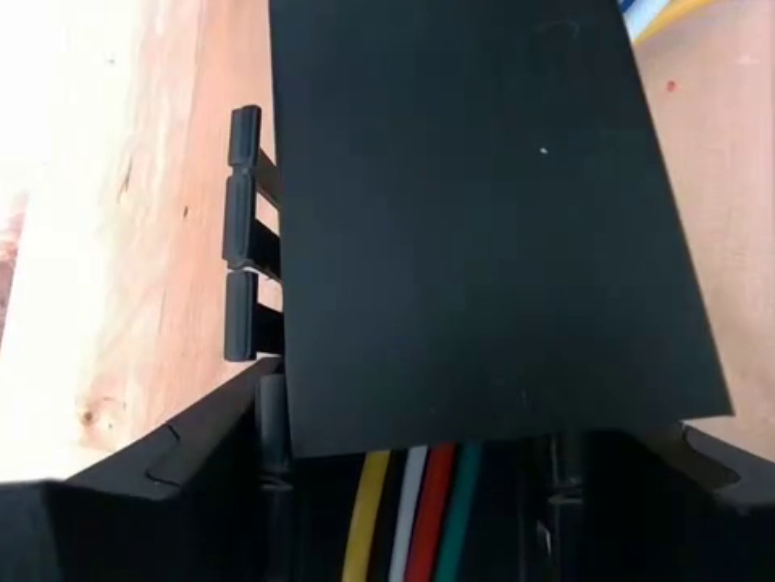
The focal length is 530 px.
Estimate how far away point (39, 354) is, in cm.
13.3
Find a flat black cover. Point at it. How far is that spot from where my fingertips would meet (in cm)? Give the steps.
Where the fingertips would meet: at (414, 386), depth ≈ 11.0 cm
Flat black cover: at (475, 227), depth ≈ 7.3 cm
Forward = object depth - fingertip depth = 7.3 - 11.0 = -3.7 cm
Right of the fingertips ≈ 0.5 cm
Down from the fingertips ≈ -2.9 cm
Straight-line distance = sqrt(forward^2 + right^2 + down^2) = sqrt((-3.7)^2 + 0.5^2 + (-2.9)^2) = 4.7 cm
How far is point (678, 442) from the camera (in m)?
0.070
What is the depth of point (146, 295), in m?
0.131
